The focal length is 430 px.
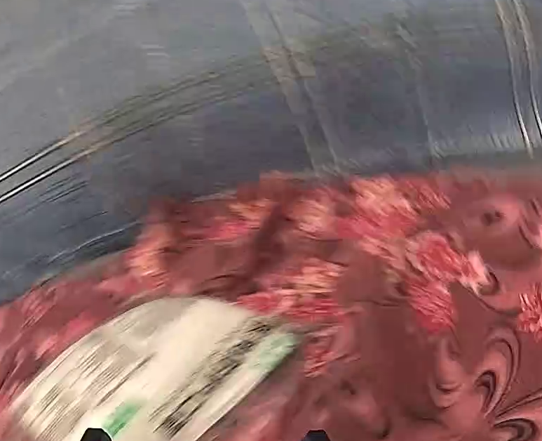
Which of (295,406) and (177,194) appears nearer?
(295,406)

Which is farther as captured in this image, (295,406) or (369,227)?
(369,227)

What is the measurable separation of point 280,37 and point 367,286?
173 mm

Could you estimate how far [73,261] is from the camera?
14.00 inches

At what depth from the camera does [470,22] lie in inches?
9.98

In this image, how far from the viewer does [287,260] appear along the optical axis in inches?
9.54

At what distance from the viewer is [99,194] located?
32.7 cm

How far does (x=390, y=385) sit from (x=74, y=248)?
0.293 metres

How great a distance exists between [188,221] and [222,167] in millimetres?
47

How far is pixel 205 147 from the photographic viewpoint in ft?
1.013

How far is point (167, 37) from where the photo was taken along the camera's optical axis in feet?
0.919

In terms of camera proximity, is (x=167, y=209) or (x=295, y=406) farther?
(x=167, y=209)

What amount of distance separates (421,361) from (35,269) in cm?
34.4

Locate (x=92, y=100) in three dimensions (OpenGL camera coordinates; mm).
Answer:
(-129, 96, -299)

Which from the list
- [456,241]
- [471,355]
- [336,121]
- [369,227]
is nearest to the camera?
[471,355]

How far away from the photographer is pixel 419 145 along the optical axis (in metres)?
0.296

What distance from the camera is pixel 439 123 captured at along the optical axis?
28.8cm

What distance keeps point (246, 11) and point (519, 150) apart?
21.1 cm

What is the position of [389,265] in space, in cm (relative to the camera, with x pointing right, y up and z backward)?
(6.0, -2.0, -21.2)

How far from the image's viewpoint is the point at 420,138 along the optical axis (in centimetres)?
29.4

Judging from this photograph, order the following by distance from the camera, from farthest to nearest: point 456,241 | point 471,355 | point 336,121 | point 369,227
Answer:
point 336,121 > point 369,227 > point 456,241 > point 471,355

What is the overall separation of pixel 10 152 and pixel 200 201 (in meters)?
0.169

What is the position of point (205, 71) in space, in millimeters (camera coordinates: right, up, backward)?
(-42, 105, -288)
